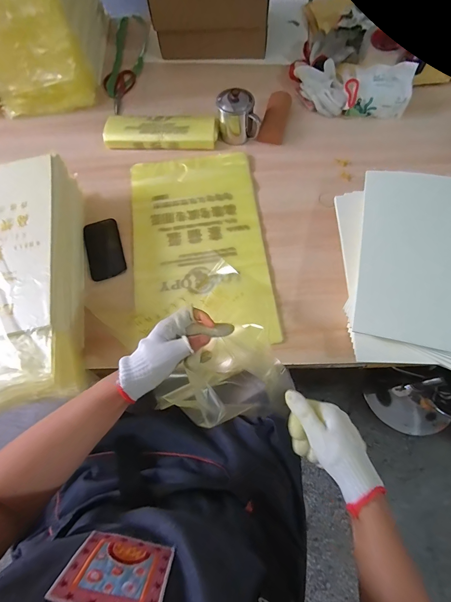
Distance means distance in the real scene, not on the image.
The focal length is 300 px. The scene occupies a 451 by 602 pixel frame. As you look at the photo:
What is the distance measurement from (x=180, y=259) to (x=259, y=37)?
76.4 centimetres

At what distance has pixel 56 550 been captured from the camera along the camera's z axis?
258 mm

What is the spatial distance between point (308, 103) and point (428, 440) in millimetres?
1585

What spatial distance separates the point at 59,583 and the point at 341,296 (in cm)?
57.6

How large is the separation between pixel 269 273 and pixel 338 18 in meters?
0.97

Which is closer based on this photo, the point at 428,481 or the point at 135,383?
the point at 135,383

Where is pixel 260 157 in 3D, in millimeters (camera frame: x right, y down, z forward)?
(93, -381, 786)

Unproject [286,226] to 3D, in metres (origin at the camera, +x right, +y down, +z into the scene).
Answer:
(0.144, -0.175, 0.701)

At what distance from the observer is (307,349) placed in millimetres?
580

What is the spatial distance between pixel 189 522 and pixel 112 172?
2.640ft

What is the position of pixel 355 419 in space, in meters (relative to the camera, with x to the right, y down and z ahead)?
(0.639, 0.585, 1.462)

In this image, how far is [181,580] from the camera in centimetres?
24.8

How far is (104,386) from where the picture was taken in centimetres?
36.7

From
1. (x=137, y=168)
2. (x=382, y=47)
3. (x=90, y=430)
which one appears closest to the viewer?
(x=90, y=430)

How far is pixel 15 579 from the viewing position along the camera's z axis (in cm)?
22.0

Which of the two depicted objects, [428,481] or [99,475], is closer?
[99,475]

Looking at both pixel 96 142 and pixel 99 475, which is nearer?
pixel 99 475

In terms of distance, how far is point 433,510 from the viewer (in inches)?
55.27

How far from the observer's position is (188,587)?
241 mm

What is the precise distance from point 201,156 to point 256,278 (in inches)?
15.29

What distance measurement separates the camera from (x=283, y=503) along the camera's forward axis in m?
0.48

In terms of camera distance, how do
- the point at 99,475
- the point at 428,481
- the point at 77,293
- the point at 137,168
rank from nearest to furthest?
the point at 99,475
the point at 77,293
the point at 137,168
the point at 428,481

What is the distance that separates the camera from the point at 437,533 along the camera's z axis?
4.514 feet
